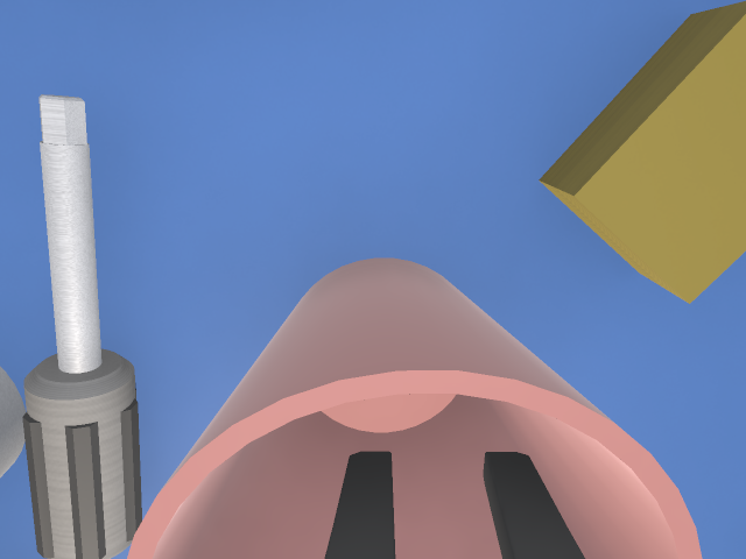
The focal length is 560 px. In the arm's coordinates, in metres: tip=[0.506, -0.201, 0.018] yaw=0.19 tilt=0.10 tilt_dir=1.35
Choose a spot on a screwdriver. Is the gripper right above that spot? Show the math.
Screwdriver: pixel (84, 381)
Spot straight below the gripper: (403, 316)
Gap right in the image ≈ -0.079 m
Gap up in the image ≈ -0.008 m
Image right, in the arm's axes = (cos(yaw), sin(yaw)) = (cos(0.19), sin(0.19)) = (0.982, 0.189)
Image up, in the arm's axes = (-sin(yaw), cos(yaw)) = (-0.189, 0.982)
Move = gap right * image right + gap up * image up = -0.079 * (0.982, 0.189) + (-0.008) * (-0.189, 0.982) = (-0.076, -0.023) m
Goal = tip + move = (0.506, -0.201) + (-0.076, -0.023) = (0.430, -0.224) m
Distance to move = sqrt((-0.076)^2 + (-0.023)^2) = 0.079 m
Lined up (within 0.02 m)? 0.079 >= 0.02, so no
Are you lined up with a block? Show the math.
Block: pixel (670, 158)
Spot straight below the gripper: (403, 316)
Gap right in the image ≈ 0.055 m
Gap up in the image ≈ 0.044 m
Image right, in the arm's axes = (cos(yaw), sin(yaw)) = (cos(0.19), sin(0.19)) = (0.982, 0.189)
Image up, in the arm's axes = (-sin(yaw), cos(yaw)) = (-0.189, 0.982)
Move = gap right * image right + gap up * image up = 0.055 * (0.982, 0.189) + 0.044 * (-0.189, 0.982) = (0.046, 0.054) m
Goal = tip + move = (0.506, -0.201) + (0.046, 0.054) = (0.552, -0.147) m
Distance to move = sqrt(0.046^2 + 0.054^2) = 0.071 m
Lined up (within 0.02 m)? 0.071 >= 0.02, so no
